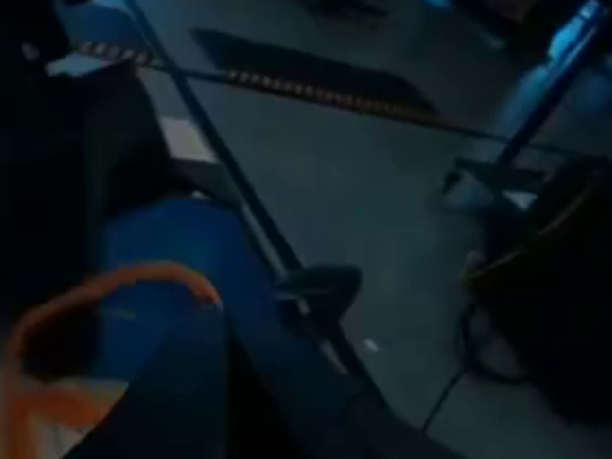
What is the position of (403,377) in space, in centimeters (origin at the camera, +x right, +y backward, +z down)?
(25.4, -205.0, 40.3)

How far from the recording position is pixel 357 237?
2549 millimetres

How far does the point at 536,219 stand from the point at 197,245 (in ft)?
7.079

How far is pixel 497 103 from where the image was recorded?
4410 mm

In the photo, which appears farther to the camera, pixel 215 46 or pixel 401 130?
pixel 401 130

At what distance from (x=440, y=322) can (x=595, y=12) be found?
1.397 meters

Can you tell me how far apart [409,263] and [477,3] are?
3396 millimetres

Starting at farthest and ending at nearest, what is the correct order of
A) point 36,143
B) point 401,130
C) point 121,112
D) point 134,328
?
point 401,130 → point 134,328 → point 121,112 → point 36,143

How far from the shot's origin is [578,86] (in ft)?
11.378

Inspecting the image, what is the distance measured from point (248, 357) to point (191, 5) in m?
3.703

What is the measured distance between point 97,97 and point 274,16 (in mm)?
4011

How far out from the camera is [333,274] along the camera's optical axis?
2.007 ft

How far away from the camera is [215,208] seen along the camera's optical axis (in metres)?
0.553

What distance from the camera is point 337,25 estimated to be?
4.344m

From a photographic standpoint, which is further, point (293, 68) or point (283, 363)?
point (293, 68)

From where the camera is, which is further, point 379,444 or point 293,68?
point 293,68

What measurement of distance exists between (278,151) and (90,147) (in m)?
2.634

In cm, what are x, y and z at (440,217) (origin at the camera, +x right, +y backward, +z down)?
(50.7, -295.5, -4.8)

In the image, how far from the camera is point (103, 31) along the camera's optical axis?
292.0 centimetres

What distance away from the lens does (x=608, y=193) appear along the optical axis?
230.6 centimetres

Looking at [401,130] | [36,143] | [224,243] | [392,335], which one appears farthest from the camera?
[401,130]

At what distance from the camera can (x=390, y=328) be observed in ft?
7.220

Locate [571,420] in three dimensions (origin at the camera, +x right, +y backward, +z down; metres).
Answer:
(0.750, -2.273, 0.554)
